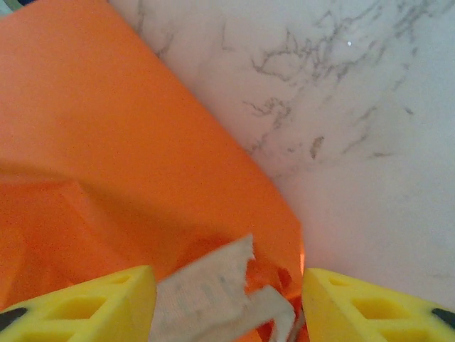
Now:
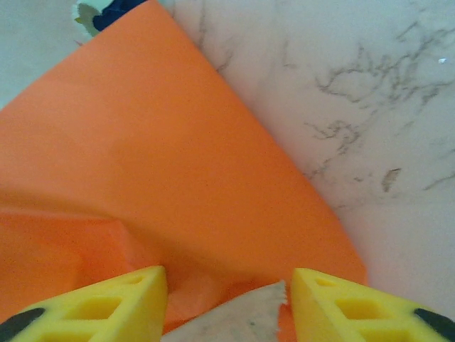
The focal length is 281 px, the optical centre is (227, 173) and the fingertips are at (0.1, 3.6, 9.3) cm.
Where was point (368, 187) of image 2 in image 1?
[299, 155]
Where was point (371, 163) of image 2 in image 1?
[301, 134]
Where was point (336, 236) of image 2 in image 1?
[276, 202]
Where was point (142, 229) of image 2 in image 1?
[99, 191]
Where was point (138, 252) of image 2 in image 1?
[97, 212]
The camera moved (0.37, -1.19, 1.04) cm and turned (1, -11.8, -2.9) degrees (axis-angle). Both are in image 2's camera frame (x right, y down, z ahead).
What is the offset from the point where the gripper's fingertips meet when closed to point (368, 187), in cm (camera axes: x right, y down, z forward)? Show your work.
Match in image 1: (299, 155)
Lens distortion: small
With the camera's turn undone = (299, 155) rotated by (-1, 11.8, 2.9) degrees = (366, 164)
Parallax in y = 164 - 187 = -23 px
Pixels from centre = 164 - 173 = -9 px
Depth = (focal length * move down - pixels from centre * move ahead) / parallax = (281 * (-1.19) - (-9) * 1.04) / (-23) = (-334.39 - (-9.36)) / (-23) = -325.03 / (-23) = 14.1 cm
Right of the camera = (x - centre x) * depth / focal length = (368 - 227) * 14.1 / 281 = 7.1 cm
Down from the camera = (y - centre y) * depth / focal length = (187 - 173) * 14.1 / 281 = 0.7 cm
Offset = (right, down, depth) - fingertips = (7.1, 0.7, 14.1) - (0.1, 3.6, 9.3) = (7.0, -2.9, 4.8) cm
Between the fingers? no
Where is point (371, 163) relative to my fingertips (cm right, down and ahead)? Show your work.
Match in image 1: (301, 134)
Lens distortion: small
With the camera's turn undone = (301, 134) rotated by (-1, 11.8, 2.9) degrees = (369, 142)
Parallax in y = 142 - 163 = -21 px
Pixels from centre = 142 - 173 = -31 px
Depth = (focal length * move down - pixels from centre * move ahead) / parallax = (281 * (-1.19) - (-31) * 1.04) / (-21) = (-334.39 - (-32.24)) / (-21) = -302.15 / (-21) = 14.4 cm
Right of the camera = (x - centre x) * depth / focal length = (371 - 227) * 14.4 / 281 = 7.4 cm
Down from the camera = (y - centre y) * depth / focal length = (163 - 173) * 14.4 / 281 = -0.5 cm
Offset = (right, down, depth) - fingertips = (7.4, -0.5, 14.4) - (0.1, 3.6, 9.3) = (7.3, -4.1, 5.1) cm
Between the fingers? no
